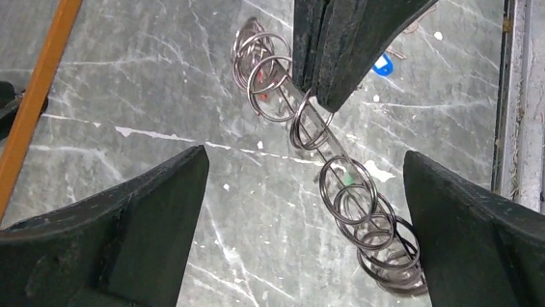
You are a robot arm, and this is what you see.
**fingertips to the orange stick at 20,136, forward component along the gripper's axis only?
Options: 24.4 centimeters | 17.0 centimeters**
17.0 centimeters

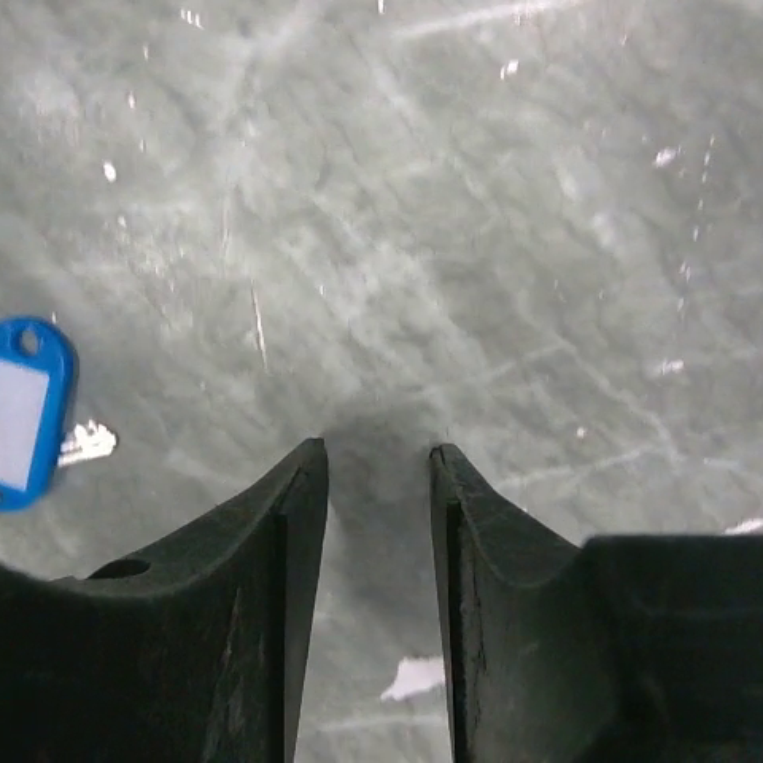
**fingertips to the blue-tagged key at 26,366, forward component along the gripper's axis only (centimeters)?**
1.2 centimeters

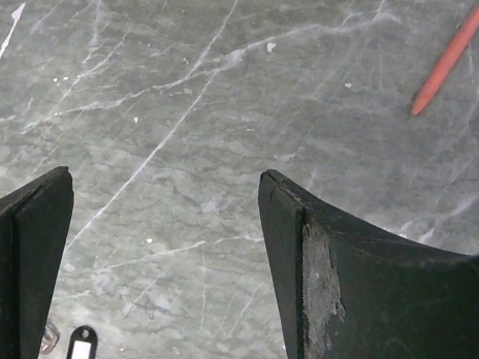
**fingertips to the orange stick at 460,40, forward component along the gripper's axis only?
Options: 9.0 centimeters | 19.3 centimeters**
19.3 centimeters

